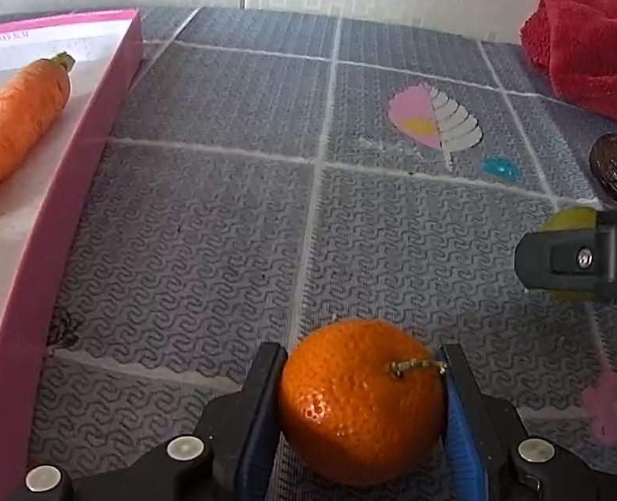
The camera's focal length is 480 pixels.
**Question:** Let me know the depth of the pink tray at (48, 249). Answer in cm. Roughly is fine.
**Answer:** 13 cm.

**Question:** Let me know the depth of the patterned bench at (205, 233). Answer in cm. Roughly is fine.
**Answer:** 17 cm.

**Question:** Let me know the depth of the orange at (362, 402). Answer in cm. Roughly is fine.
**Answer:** 9 cm.

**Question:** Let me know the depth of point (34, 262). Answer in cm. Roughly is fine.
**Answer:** 12 cm.

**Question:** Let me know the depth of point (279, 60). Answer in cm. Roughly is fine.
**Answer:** 27 cm.

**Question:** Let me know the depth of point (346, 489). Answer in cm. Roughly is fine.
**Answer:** 11 cm.

